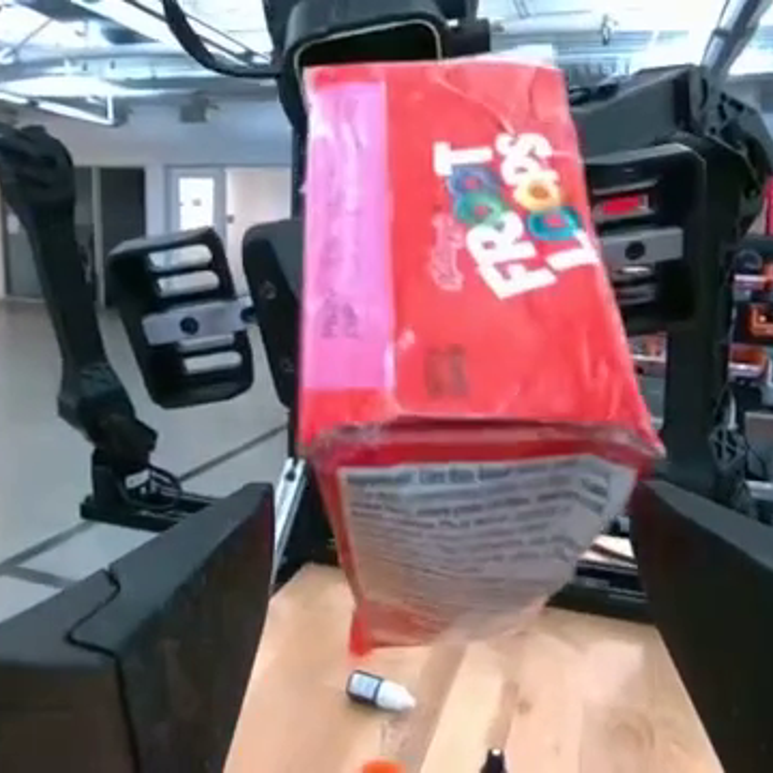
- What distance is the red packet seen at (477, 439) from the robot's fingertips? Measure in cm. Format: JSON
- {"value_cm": 2.7}
